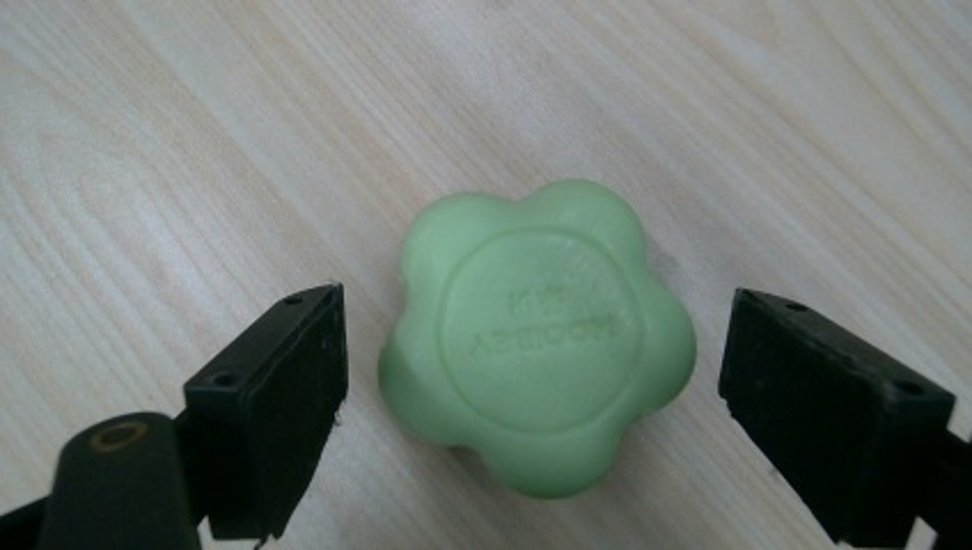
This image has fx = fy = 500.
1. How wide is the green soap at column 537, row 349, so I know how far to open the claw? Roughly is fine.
Just about 6 centimeters.
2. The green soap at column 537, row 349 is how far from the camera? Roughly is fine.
It's about 10 centimeters away.
